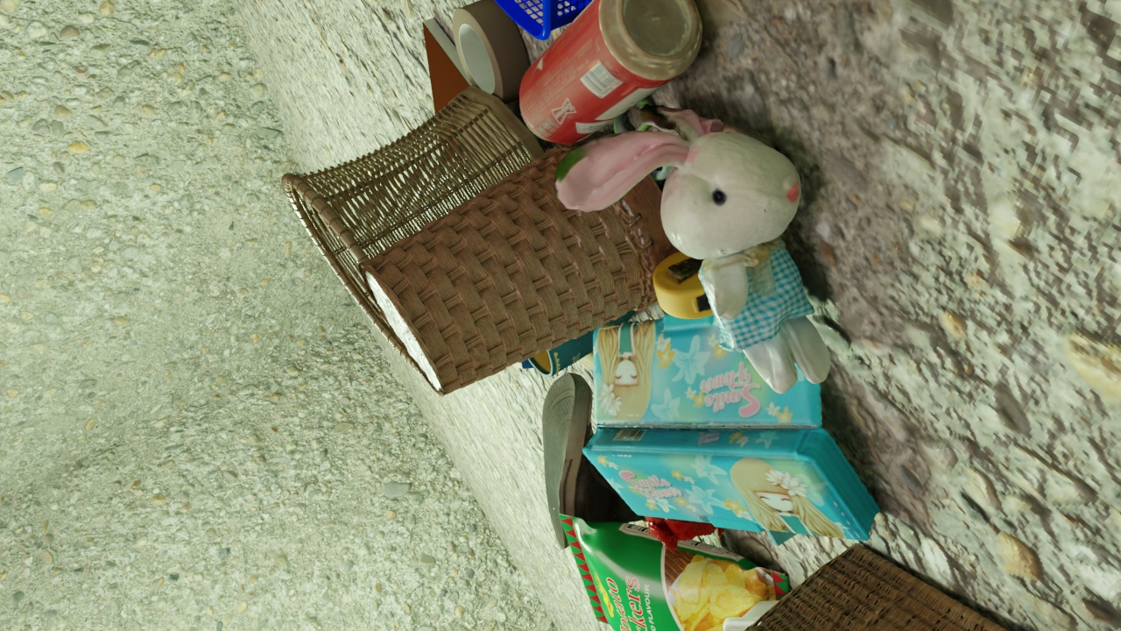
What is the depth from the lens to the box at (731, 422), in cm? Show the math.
Opposite edges: (583, 450), (878, 508)
Physical size across the line of sight: about 23.0 cm
Size in pixels = sqrt((878 - 583)^2 + (508 - 450)^2) = 301 px
Focal length: about 800 px
Distance from the camera = focal length * physical size / size in pixels = 800 * 23.0 / 301 = 61.1 cm
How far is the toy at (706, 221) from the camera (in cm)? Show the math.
Opposite edges: (573, 148), (828, 374)
Physical size across the line of sight: about 20.2 cm
Size in pixels = sqrt((828 - 573)^2 + (374 - 148)^2) = 341 px
Distance from the camera = focal length * physical size / size in pixels = 800 * 20.2 / 341 = 47.4 cm
